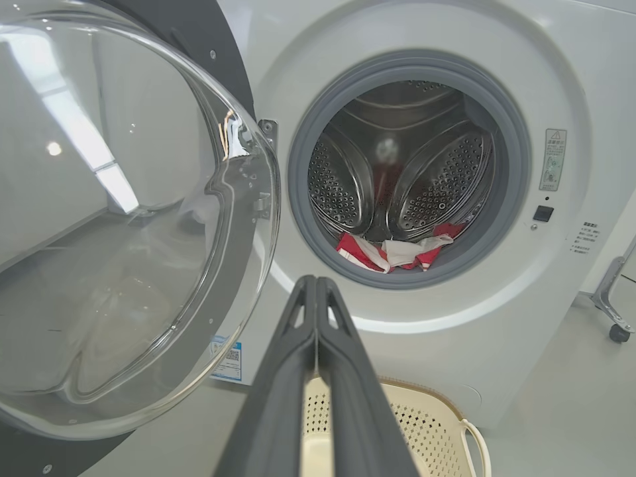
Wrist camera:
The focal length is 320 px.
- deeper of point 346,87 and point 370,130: point 370,130
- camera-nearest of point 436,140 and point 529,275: point 529,275
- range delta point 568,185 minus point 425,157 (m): -0.33
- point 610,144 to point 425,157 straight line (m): 0.39
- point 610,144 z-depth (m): 0.39
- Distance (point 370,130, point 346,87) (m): 0.32
